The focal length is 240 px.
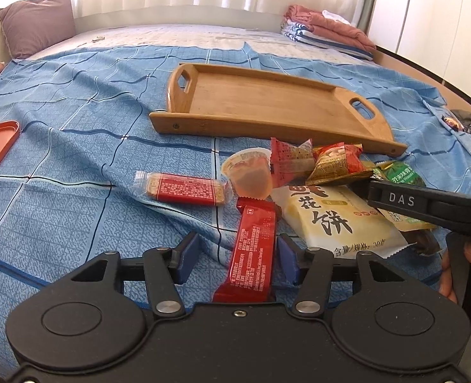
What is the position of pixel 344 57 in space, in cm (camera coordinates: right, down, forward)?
(59.2, -72.4, 104.5)

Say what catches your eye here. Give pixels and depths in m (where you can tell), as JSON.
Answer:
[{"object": "empty wooden tray", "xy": [273, 107], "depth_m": 0.351}, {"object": "white flower-cake packet", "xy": [334, 219], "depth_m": 0.156}, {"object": "jelly cup", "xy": [251, 175], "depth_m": 0.196}, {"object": "purple pillow", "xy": [37, 24]}, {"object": "red wafer packet", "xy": [187, 189], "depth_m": 0.193}, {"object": "long red snack bar", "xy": [252, 251], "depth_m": 0.149}]

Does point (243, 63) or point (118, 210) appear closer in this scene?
point (118, 210)

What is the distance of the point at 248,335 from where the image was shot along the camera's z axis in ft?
0.170

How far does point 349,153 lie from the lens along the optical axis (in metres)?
0.220

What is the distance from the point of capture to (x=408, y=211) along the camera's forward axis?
0.125 m

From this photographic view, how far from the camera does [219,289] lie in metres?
0.135

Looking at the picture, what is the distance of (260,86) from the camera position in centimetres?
41.7

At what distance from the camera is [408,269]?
0.535ft

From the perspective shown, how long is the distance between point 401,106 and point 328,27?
35.42 inches

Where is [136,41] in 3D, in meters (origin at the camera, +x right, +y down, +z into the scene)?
(-0.406, -0.605, 0.767)

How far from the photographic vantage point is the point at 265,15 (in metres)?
1.325

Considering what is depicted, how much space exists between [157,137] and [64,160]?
113 millimetres

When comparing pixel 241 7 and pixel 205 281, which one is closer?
pixel 205 281

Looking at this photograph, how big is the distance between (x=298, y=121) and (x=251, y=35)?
1.087m

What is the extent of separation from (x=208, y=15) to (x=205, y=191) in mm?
1622

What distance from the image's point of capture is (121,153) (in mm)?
227

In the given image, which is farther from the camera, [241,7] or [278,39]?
[241,7]
